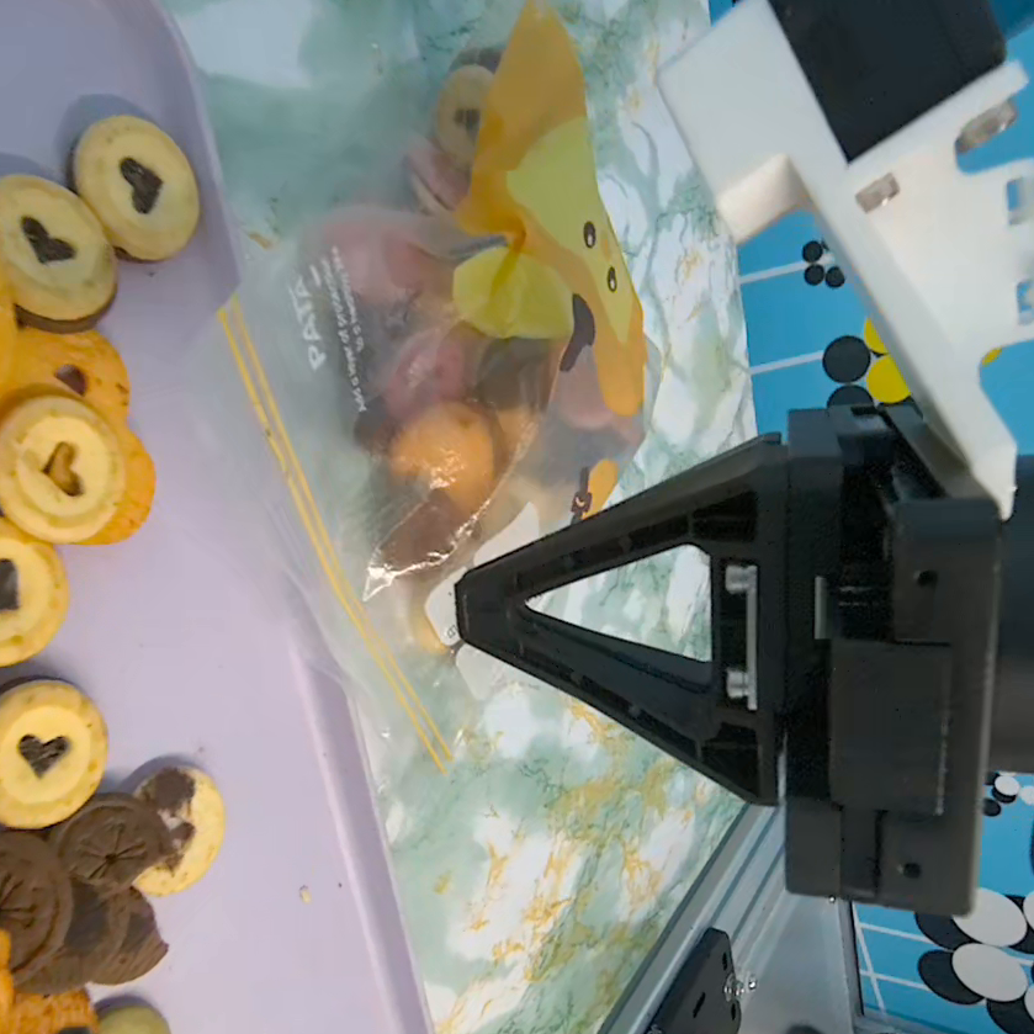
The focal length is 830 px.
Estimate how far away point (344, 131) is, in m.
0.262
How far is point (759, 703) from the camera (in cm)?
15.4
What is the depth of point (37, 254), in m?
0.180
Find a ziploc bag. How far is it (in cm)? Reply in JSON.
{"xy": [434, 327], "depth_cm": 24.9}
